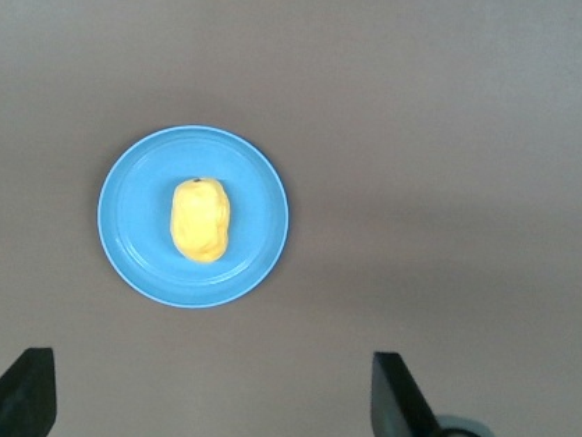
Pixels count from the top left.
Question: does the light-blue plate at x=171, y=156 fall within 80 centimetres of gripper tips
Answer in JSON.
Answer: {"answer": true}

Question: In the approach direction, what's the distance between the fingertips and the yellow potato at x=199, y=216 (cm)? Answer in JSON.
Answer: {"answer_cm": 37.0}

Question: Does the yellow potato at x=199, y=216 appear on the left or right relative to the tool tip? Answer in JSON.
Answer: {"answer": "left"}

